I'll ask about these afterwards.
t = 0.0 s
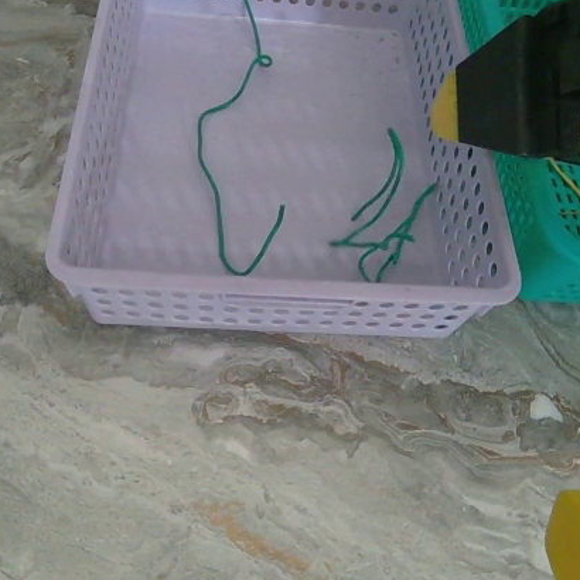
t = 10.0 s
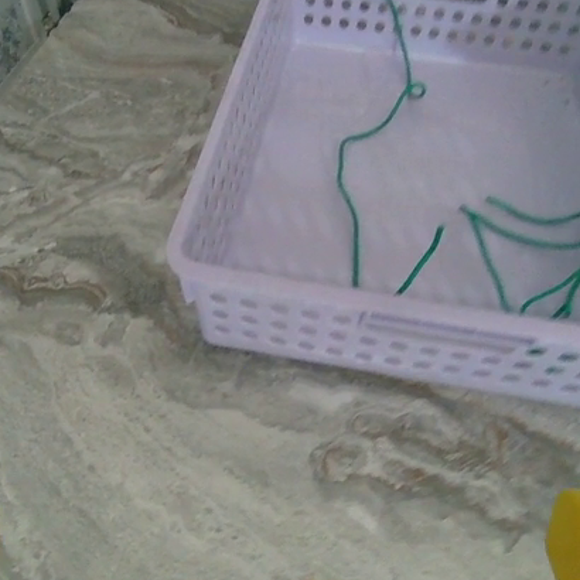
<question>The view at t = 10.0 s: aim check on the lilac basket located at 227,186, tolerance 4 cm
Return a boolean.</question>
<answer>true</answer>
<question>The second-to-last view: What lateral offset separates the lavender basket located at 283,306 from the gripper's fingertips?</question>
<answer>right by 0.9 cm</answer>
